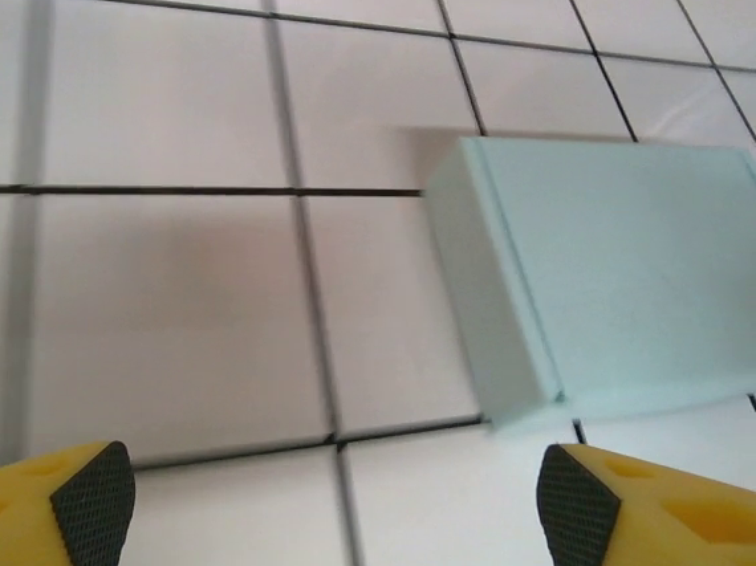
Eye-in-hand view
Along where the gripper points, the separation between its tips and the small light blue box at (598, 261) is 0.10 metres.
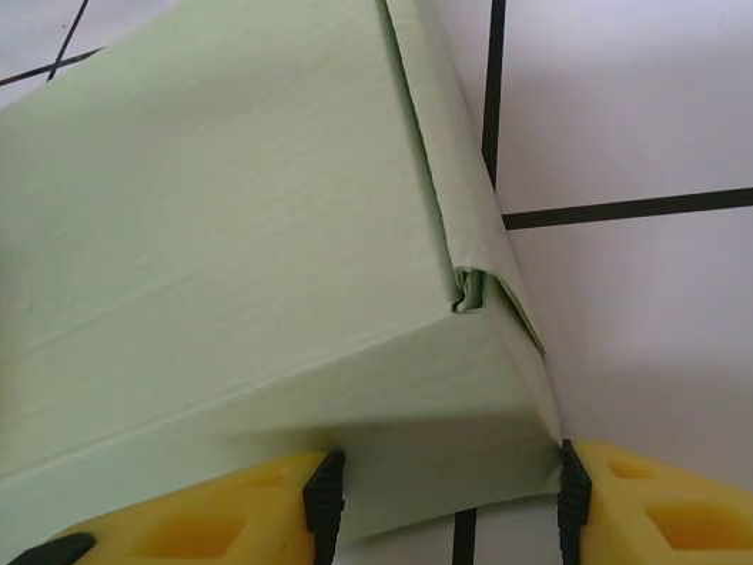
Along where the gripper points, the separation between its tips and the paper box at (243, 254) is 0.02 metres.
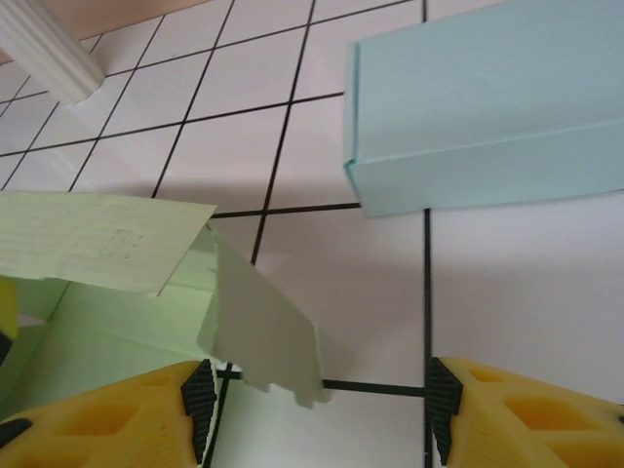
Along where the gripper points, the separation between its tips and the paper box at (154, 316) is 0.12 metres.
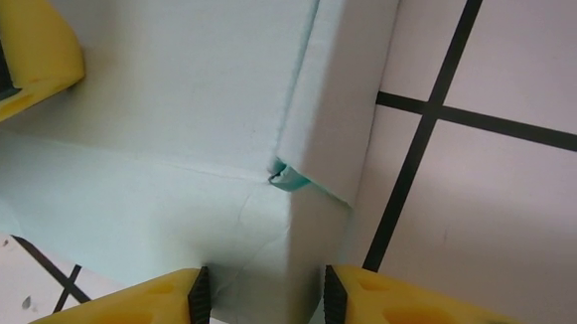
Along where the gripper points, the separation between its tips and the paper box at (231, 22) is 0.03 metres.
